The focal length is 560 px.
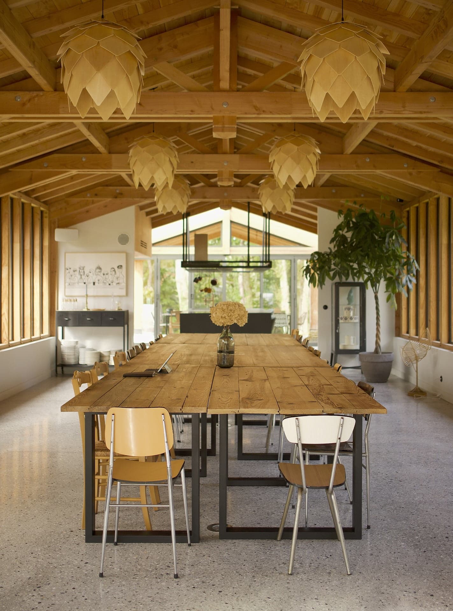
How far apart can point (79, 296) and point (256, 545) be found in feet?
25.4

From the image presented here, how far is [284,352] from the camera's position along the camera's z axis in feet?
17.8

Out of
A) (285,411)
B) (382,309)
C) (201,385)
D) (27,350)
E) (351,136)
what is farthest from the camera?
(382,309)

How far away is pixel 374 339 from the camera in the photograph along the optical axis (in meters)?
10.2

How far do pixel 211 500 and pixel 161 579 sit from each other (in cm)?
110

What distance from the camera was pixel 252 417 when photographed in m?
6.46

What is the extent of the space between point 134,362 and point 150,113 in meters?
2.19

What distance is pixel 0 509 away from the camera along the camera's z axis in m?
3.65

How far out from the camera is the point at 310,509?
3.69m

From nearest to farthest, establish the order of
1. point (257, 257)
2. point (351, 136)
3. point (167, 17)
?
point (167, 17)
point (351, 136)
point (257, 257)

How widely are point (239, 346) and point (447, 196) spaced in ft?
11.8

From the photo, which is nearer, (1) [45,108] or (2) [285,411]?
(2) [285,411]

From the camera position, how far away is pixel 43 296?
960 centimetres

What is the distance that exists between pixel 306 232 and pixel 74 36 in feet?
39.6

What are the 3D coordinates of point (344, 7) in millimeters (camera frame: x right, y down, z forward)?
(936, -2362, 4402)

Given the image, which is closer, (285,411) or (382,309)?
(285,411)

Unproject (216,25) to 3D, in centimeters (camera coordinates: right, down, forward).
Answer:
(-10, -273, 541)

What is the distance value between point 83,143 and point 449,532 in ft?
20.7

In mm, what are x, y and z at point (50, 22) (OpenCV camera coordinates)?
(-1381, -2215, 4352)

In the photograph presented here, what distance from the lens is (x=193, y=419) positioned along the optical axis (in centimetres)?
313

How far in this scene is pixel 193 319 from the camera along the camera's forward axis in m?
9.98

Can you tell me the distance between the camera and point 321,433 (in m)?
2.79

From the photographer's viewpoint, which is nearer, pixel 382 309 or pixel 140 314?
pixel 382 309
